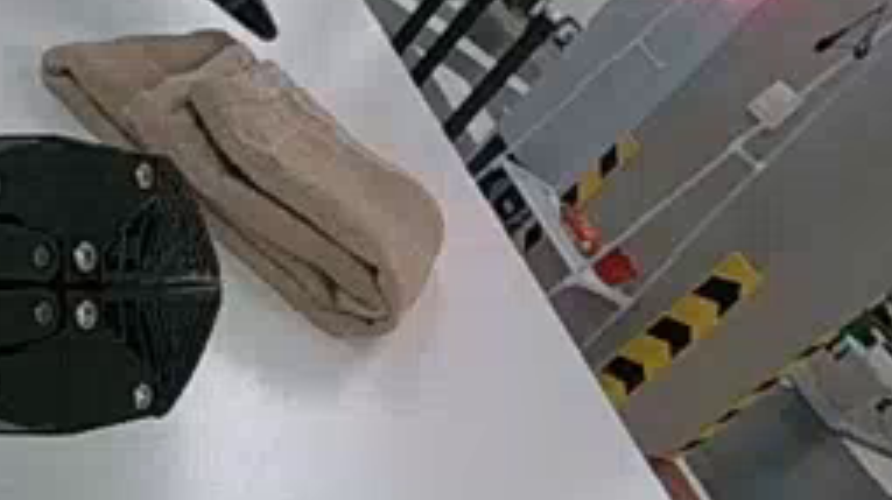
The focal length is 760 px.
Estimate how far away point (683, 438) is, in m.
2.871
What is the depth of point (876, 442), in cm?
719.7
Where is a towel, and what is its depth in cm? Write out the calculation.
Location: (323, 218)
Edges: (111, 42), (418, 297)
Apparent span = sqrt((418 - 111)^2 + (297 - 42)^2) = 399 px
Actual span: about 20.8 cm
Depth = focal length * actual span / apparent span = 760 * 20.8 / 399 = 39.6 cm
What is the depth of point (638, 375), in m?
2.357
